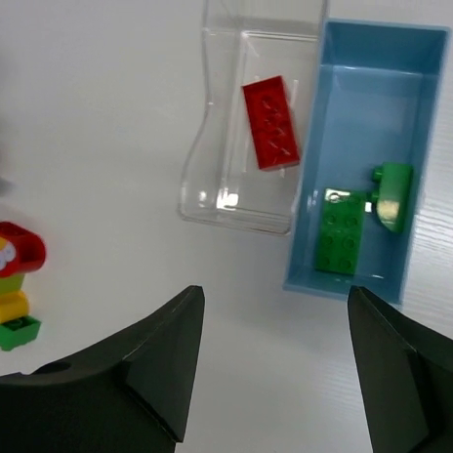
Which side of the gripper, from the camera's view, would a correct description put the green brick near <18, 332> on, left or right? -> left
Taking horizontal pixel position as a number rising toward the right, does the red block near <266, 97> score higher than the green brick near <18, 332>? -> yes
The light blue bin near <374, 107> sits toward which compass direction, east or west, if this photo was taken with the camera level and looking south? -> west
